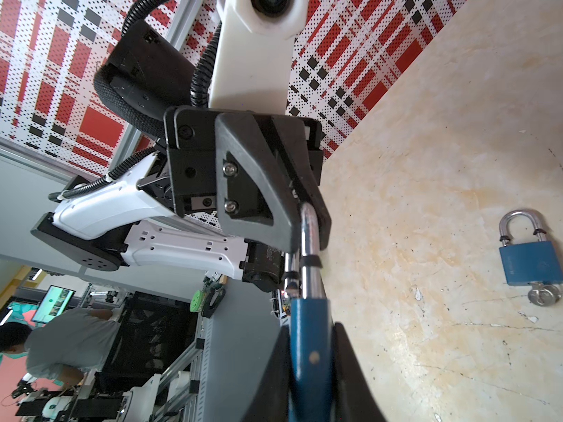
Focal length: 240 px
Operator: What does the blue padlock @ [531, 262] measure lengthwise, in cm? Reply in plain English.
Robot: I'd say 8.2 centimetres.
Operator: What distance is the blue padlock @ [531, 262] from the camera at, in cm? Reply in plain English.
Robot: About 24.4 centimetres from the camera.
